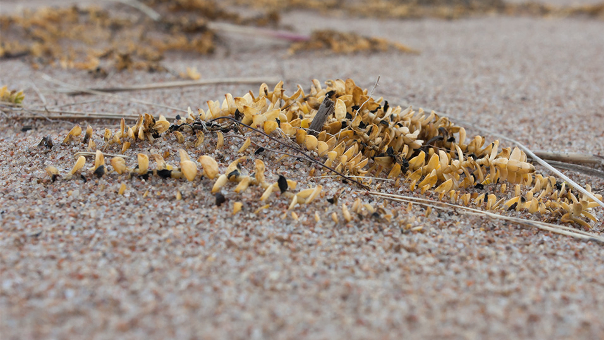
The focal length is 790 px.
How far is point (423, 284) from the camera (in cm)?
34.2
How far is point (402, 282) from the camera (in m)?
0.342
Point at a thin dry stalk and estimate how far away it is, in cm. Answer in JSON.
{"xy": [164, 86], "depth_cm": 57.1}
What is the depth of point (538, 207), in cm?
40.4
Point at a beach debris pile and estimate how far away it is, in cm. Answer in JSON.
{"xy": [331, 151], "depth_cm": 41.4}
